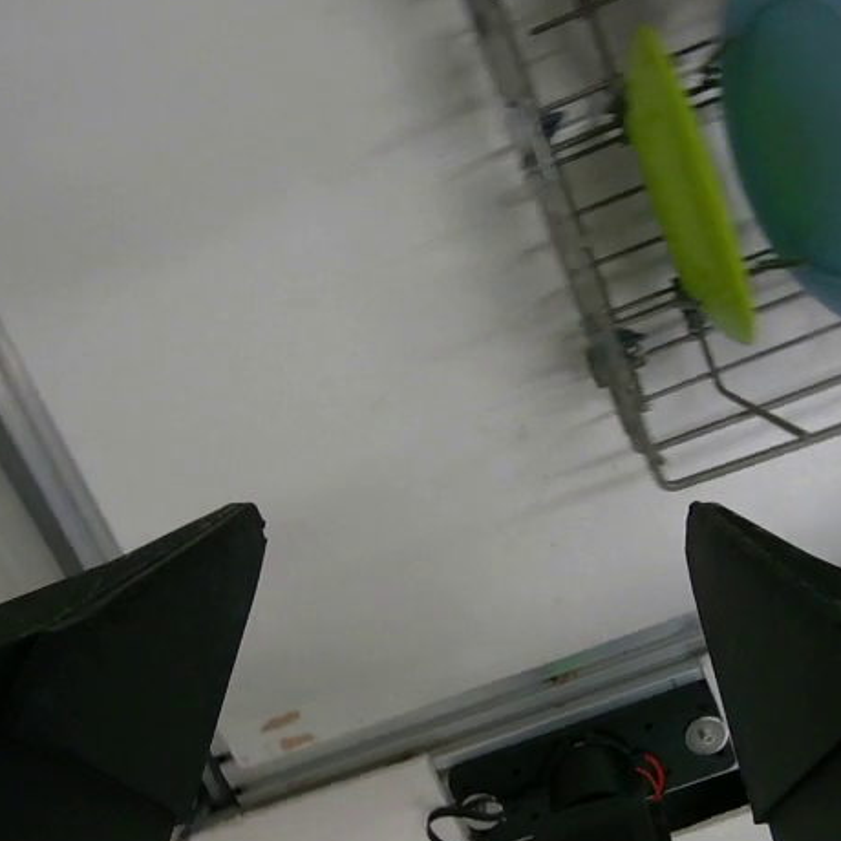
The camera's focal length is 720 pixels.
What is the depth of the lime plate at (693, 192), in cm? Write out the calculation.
Real size ≈ 13.4 cm
Edge pixels: (634, 37), (733, 339)
Size in the image = √((733 - 634)² + (339 - 37)²) = 318 px
Distance = focal length × real size / size in the image = 720 × 13.4 / 318 = 30.3 cm
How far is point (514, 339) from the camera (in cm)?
44.7
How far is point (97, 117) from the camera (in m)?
0.420
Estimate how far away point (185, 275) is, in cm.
44.0
